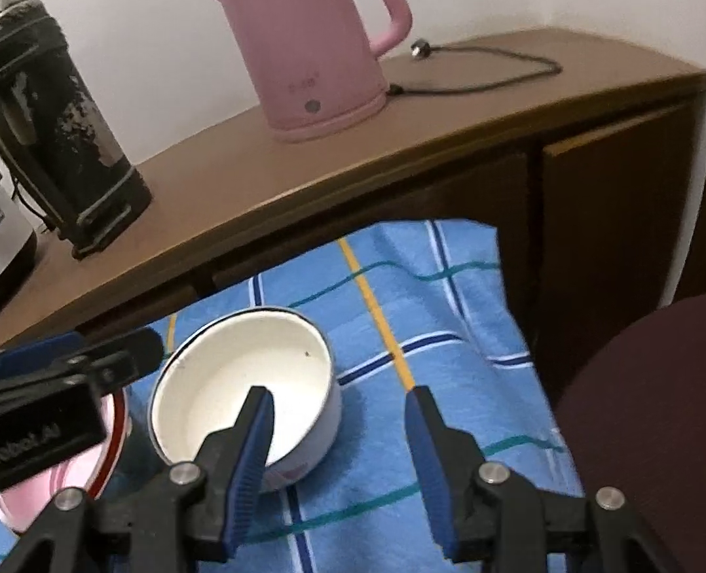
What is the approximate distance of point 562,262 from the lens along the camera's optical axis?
1.443 ft

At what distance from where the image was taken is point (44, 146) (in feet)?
0.997

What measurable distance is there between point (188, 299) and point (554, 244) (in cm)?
39.8

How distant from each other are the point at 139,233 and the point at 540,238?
44.0 centimetres

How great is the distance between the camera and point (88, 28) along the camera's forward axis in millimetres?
461

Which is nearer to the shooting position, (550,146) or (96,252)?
(550,146)

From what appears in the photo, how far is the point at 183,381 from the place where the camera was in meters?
0.216

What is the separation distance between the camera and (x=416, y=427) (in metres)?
0.105

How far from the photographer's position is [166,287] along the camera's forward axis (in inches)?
13.69

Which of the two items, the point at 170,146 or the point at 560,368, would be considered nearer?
the point at 560,368

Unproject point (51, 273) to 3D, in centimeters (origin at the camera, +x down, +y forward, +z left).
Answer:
(-2.0, 40.2, 37.9)

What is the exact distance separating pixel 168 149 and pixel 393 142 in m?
0.471

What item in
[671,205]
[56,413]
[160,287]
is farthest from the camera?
[671,205]

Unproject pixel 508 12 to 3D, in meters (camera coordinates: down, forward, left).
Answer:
(-0.539, 0.609, -0.311)

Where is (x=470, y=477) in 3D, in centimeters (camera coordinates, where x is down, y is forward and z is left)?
(4.1, 7.7, -2.6)

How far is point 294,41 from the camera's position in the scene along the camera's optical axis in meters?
0.345

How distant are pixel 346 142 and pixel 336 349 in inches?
8.59

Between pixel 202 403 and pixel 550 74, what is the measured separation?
0.488 m

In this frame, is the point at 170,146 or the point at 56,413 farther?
the point at 170,146

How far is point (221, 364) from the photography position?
0.232 meters

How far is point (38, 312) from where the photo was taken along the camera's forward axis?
1.092 ft

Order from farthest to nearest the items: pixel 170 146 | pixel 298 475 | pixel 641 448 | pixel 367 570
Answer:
pixel 170 146 > pixel 641 448 > pixel 298 475 > pixel 367 570

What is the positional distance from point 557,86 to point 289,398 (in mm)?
406
